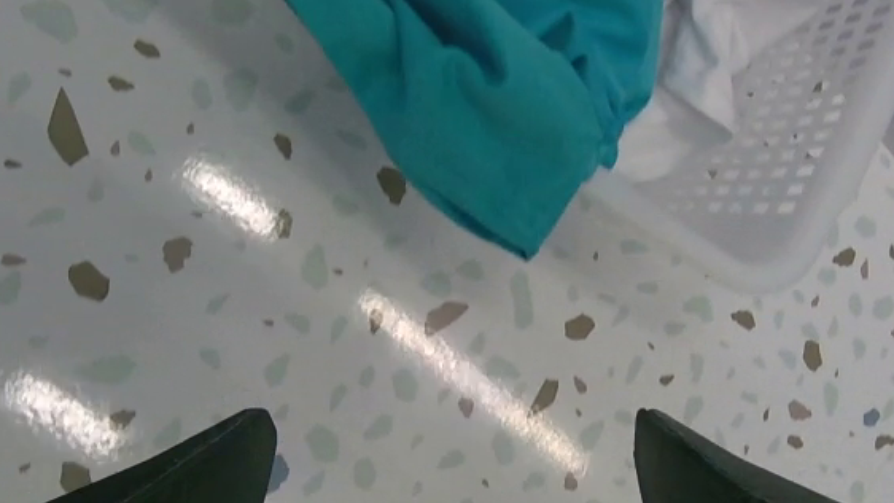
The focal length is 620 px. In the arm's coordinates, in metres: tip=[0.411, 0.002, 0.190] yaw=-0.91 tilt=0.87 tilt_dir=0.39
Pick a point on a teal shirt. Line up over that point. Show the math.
Teal shirt: at (476, 62)
Where the gripper would land: (360, 362)
Offset right in the image ≈ 0.022 m
Offset up in the image ≈ 0.108 m
Image right, in the arm's axes = (cos(yaw), sin(yaw)) = (cos(-0.91), sin(-0.91)) = (0.614, -0.790)
Image up, in the arm's axes = (-sin(yaw), cos(yaw)) = (0.790, 0.614)
Move = offset right × image right + offset up × image up = 0.022 × (0.614, -0.790) + 0.108 × (0.790, 0.614) = (0.099, 0.049) m
Goal = tip + move = (0.411, 0.002) + (0.099, 0.049) = (0.510, 0.051) m
Distance to move = √(0.099² + 0.049²) = 0.110 m
Lined up before the move (within 0.02 m)? 0.110 ≥ 0.02, so no
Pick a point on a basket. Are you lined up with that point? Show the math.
Basket: at (826, 142)
Where the gripper would land: (360, 362)
Offset right in the image ≈ 0.201 m
Offset up in the image ≈ 0.106 m
Image right, in the arm's axes = (cos(yaw), sin(yaw)) = (cos(-0.91), sin(-0.91)) = (0.614, -0.790)
Image up, in the arm's axes = (-sin(yaw), cos(yaw)) = (0.790, 0.614)
Move = offset right × image right + offset up × image up = 0.201 × (0.614, -0.790) + 0.106 × (0.790, 0.614) = (0.207, -0.094) m
Goal = tip + move = (0.411, 0.002) + (0.207, -0.094) = (0.618, -0.092) m
Distance to move = √(0.207² + (-0.094)²) = 0.227 m
Lined up (within 0.02 m)? 0.227 ≥ 0.02, so no
